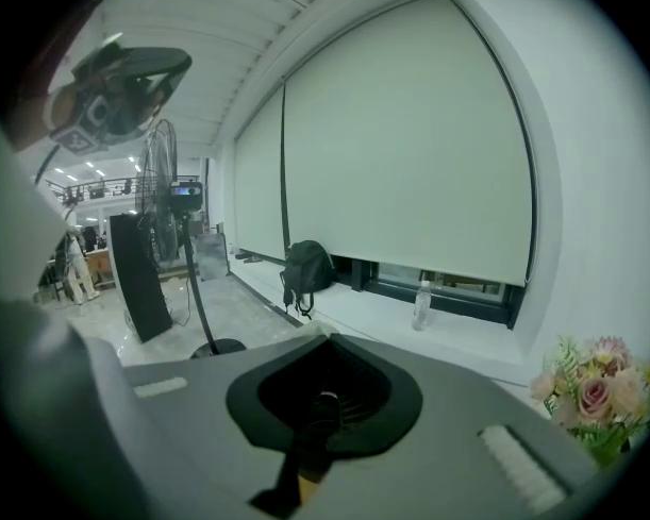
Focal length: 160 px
* **pixel of the wide white roller blind:** (412, 146)
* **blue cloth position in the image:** can't see any blue cloth
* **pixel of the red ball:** not in view
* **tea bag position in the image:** not in this picture
